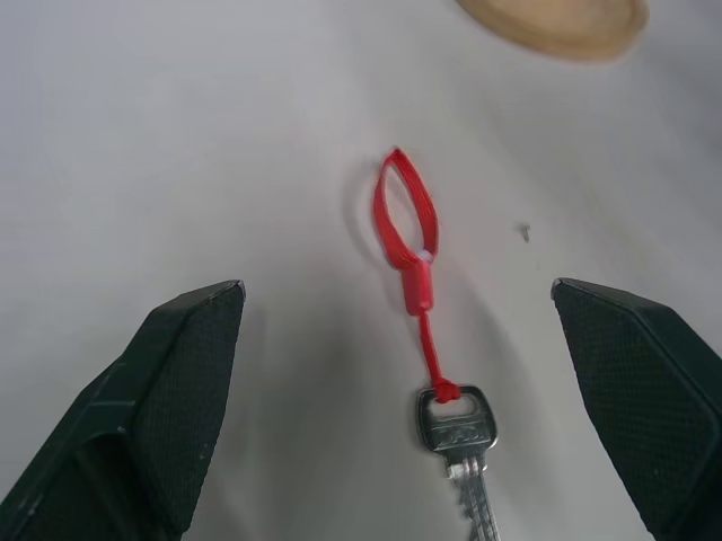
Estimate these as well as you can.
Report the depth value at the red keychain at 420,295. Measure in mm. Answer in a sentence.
The depth of the red keychain at 420,295 is 150 mm.
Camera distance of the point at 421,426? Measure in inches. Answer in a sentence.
The depth of the point at 421,426 is 5.2 in.
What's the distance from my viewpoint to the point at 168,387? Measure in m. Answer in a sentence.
In this image, the depth of the point at 168,387 is roughly 0.066 m.
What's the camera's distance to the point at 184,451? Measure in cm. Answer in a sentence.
The camera sees the point at 184,451 at a depth of 6.9 cm.
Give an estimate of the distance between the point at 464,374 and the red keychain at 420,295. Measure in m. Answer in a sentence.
The red keychain at 420,295 lies at a distance from the point at 464,374 of about 0.029 m.
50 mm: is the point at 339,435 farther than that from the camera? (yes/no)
yes
